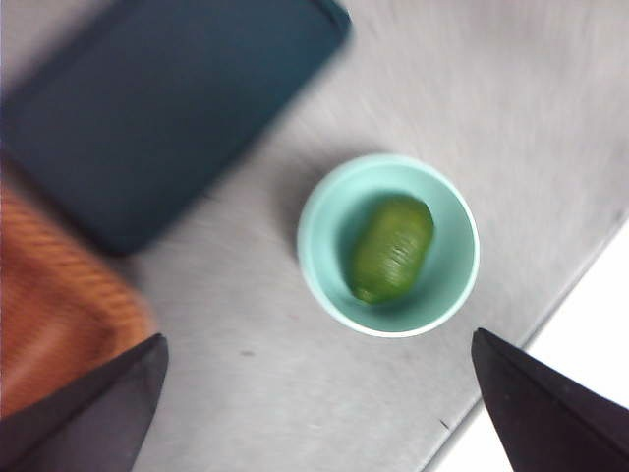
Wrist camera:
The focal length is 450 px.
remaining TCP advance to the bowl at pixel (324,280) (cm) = 18
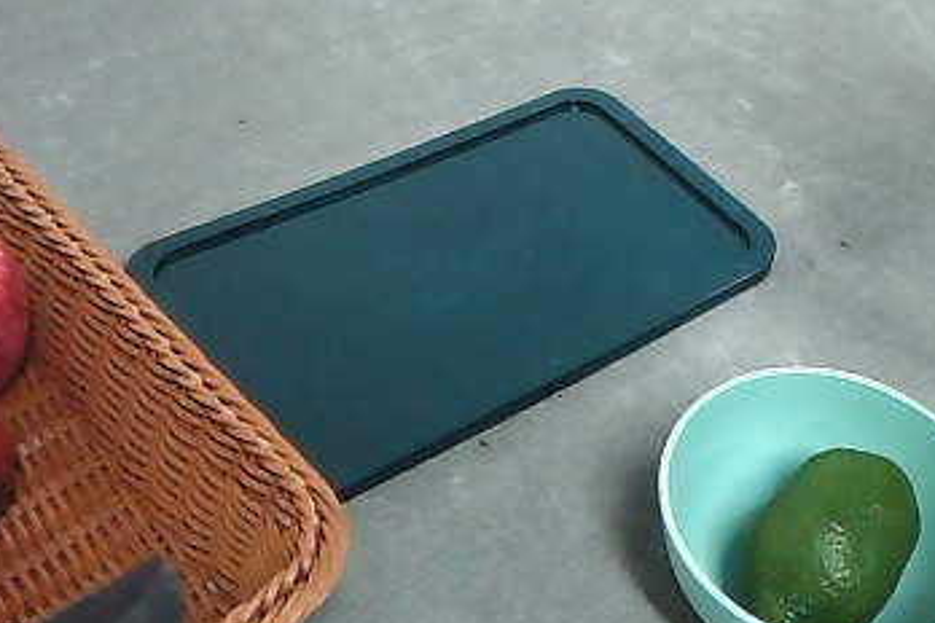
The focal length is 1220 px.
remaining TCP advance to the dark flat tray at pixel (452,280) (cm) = 41
